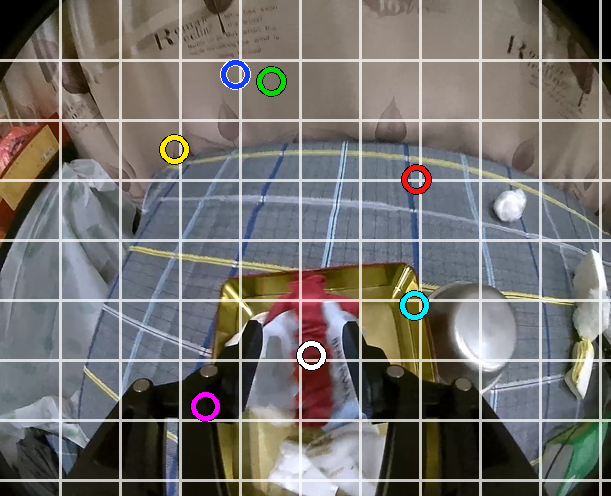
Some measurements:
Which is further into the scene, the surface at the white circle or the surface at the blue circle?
The surface at the blue circle.
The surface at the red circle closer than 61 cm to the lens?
Yes.
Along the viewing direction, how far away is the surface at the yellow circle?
Approximately 41 cm.
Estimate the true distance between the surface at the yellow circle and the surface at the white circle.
Approximately 50 cm.
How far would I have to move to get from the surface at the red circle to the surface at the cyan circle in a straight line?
Approximately 21 cm.
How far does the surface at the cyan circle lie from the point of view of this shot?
Approximately 18 cm.
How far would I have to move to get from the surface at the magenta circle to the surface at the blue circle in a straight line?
Approximately 41 cm.
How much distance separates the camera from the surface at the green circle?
Approximately 28 cm.
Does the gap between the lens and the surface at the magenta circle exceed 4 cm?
Yes.
